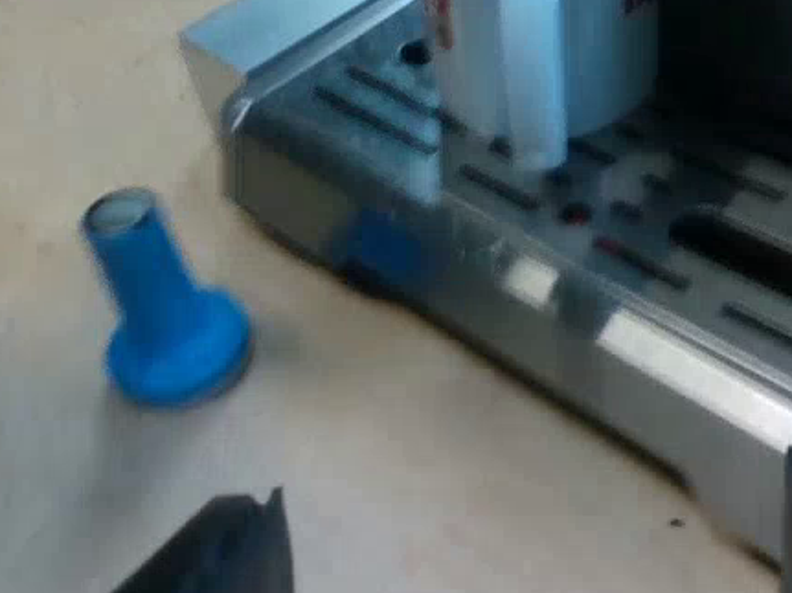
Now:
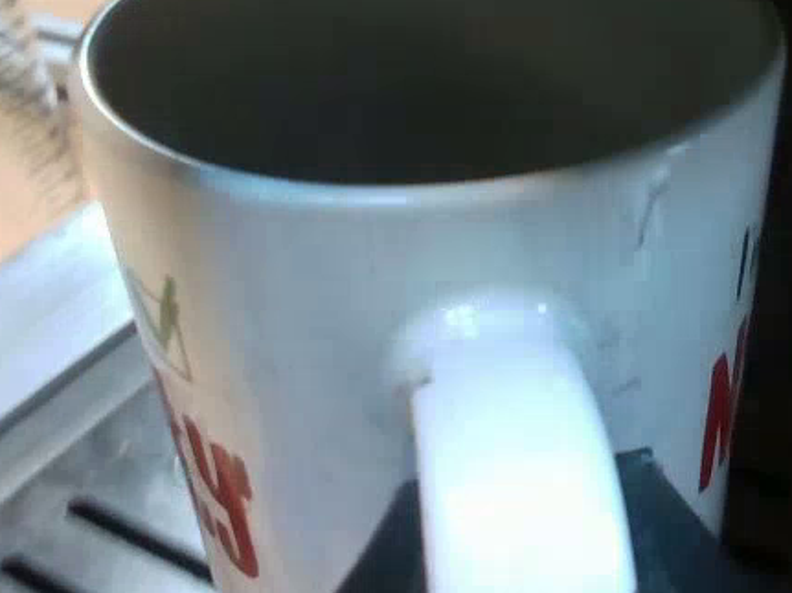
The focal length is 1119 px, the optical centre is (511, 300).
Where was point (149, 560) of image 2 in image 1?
[379, 94]
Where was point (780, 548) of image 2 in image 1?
[672, 108]
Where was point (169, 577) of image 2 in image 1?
[387, 101]
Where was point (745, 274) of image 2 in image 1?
out of view
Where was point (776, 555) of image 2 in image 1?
[669, 111]
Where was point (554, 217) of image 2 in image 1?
out of view
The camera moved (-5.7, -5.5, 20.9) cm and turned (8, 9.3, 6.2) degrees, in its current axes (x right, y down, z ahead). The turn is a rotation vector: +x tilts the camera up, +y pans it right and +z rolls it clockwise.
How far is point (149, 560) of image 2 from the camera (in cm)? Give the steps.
Match in image 1: (379, 94)
Lens distortion: small
Without the rotation = (379, 94) rotated by (-8, -9.3, -6.2) degrees = (179, 274)
Shift in y = 274 - 560 = -286 px
Pixels from centre = 274 - 300 = -26 px
Depth = (focal length * move down - pixels from centre * move ahead) / shift = (1119 * (-5.5) - (-26) * 20.9) / (-286) = (-6154.5 - (-543.4)) / (-286) = -5611.1 / (-286) = 19.6 cm
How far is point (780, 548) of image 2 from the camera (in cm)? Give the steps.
Match in image 1: (672, 108)
Lens distortion: small
Without the rotation = (672, 108) rotated by (-8, -9.3, -6.2) degrees = (476, 261)
Shift in x = 476 - 780 = -304 px
Pixels from centre = 476 - 511 = -35 px
Depth = (focal length * move right - pixels from centre * move ahead) / shift = (1119 * (-5.7) - (-35) * 20.9) / (-304) = (-6378.3 - (-731.5)) / (-304) = -5646.8 / (-304) = 18.6 cm
